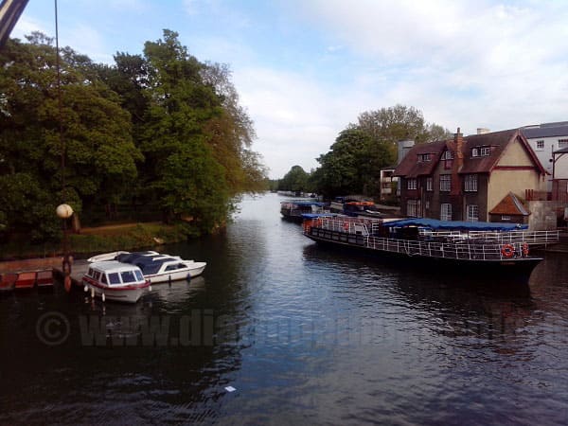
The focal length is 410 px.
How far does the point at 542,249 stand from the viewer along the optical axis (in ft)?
159

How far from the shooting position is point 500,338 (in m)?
23.5

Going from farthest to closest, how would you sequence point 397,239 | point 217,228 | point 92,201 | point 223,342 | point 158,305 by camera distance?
point 217,228, point 92,201, point 397,239, point 158,305, point 223,342

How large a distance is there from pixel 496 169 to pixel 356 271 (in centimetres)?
2563

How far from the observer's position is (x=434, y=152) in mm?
63125

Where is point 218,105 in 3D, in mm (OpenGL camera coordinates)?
(-10037, 16392, -62250)

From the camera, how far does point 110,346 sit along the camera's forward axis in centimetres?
2211

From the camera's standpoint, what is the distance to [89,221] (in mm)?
59688

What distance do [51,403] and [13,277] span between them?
2077 cm

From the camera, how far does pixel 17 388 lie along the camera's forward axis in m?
17.5

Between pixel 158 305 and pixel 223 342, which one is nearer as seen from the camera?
pixel 223 342

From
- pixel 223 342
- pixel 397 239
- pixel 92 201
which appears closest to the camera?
pixel 223 342

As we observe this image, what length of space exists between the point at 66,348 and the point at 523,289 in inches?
1320

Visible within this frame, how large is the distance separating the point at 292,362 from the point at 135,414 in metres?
7.60

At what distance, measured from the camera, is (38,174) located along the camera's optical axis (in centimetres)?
4306

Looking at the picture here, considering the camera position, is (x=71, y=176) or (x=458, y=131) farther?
(x=458, y=131)

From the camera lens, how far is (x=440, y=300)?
101ft

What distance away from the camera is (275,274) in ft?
128

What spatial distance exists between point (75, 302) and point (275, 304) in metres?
14.5

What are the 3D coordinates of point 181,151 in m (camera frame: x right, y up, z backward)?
(-14.22, 8.45, -56.50)

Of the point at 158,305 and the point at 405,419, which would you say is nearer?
the point at 405,419

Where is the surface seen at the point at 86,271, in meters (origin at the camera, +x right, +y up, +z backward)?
(-17.35, -5.12, -35.88)

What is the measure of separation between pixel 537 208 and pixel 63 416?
54.0 meters
